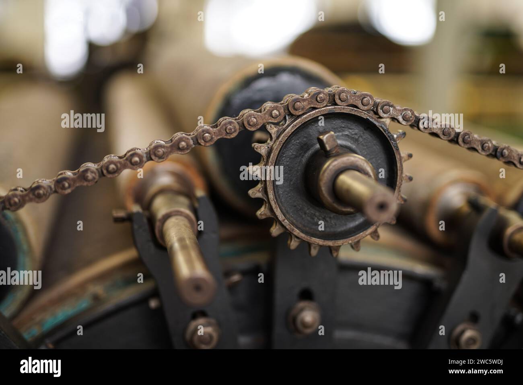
> How far is the metal support frame near [167, 282] to the bolt head near [305, 317]? Use cm. Roughly is fine.
11
> What is the depth value of the metal support frame near [167, 282]? Use cm. Roughly is fine.
59
> Find the distance between the brass shaft near [182, 245] and the sprocket near [305, 172]. Use cm. Roughly is fine.
11
> how far away is the point at [320, 307] from the point at [497, 260]
Use cm. Roughly is fine.
16
